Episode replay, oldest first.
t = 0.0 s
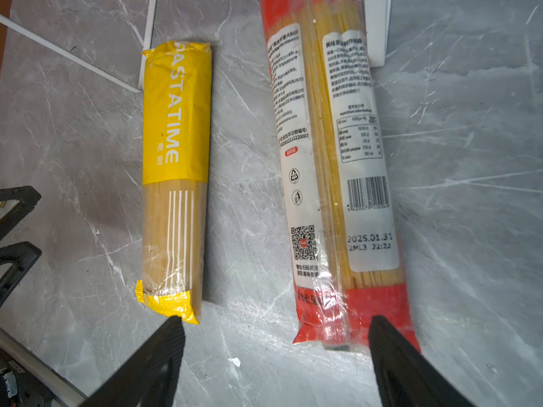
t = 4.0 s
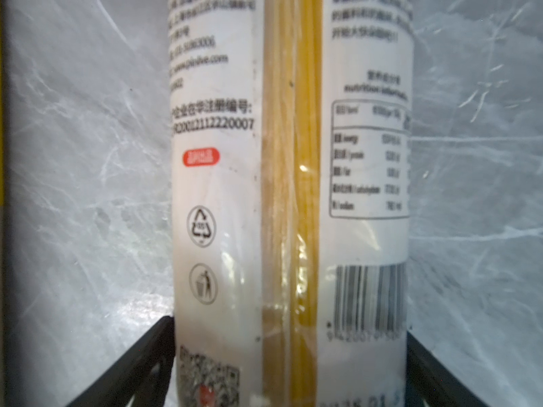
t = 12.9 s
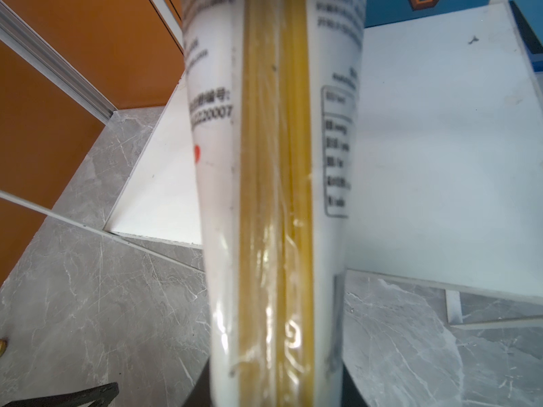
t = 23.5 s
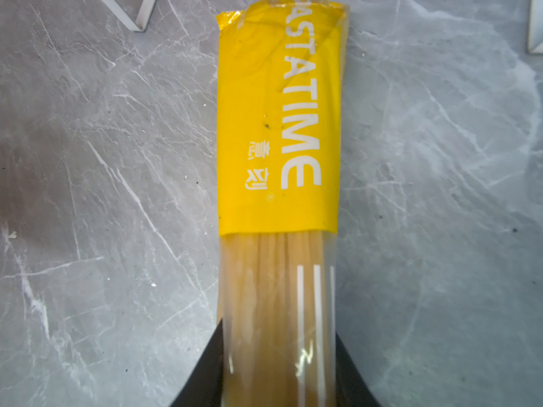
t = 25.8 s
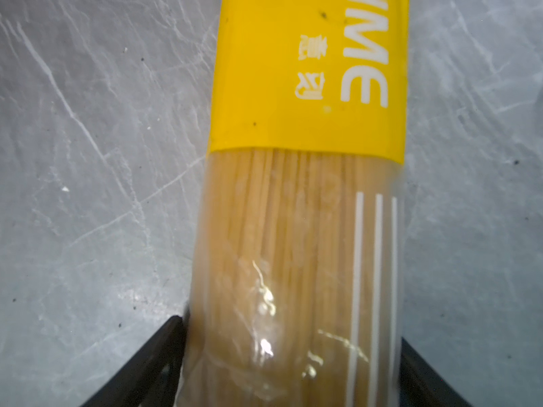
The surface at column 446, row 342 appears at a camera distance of 3.7 in.
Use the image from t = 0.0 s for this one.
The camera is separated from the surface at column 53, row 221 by 14.8 in.
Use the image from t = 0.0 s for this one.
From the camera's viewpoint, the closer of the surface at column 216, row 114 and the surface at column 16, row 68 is the surface at column 216, row 114.
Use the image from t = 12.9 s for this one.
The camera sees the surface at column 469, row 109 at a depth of 5.3 in.
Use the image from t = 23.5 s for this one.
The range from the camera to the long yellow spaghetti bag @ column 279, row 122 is 4.2 in.
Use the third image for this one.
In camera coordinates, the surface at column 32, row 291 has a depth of 17.0 in.
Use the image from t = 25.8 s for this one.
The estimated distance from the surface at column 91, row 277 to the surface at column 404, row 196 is 5.8 in.
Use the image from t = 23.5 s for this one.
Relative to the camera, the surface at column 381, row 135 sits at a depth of 5.4 in.
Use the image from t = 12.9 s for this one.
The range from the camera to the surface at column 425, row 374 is 8.3 in.
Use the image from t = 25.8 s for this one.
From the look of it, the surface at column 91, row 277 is 4.2 in from the camera.
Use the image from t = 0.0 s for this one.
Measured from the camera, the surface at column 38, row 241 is 15.4 in away.
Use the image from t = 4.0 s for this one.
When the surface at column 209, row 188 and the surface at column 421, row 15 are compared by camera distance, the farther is the surface at column 421, row 15.
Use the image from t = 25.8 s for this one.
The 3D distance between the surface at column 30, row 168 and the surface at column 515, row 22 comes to 9.7 in.
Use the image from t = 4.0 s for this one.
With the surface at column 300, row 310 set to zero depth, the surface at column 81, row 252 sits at 1.6 in.
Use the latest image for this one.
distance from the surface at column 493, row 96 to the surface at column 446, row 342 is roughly 4.3 in
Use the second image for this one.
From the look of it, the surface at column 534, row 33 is 3.4 in from the camera.
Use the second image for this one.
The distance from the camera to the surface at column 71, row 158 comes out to 4.0 in.
